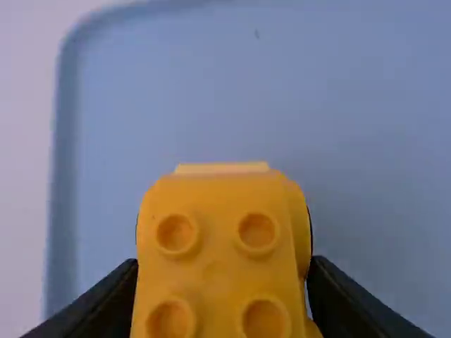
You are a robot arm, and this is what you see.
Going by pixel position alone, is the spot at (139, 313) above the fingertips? no
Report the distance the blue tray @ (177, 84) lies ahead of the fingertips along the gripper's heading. approximately 10.1 centimetres
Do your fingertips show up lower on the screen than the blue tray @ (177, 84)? yes
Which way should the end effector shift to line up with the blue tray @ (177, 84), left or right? left
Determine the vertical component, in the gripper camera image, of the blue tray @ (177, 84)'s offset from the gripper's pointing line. 4.8 centimetres up
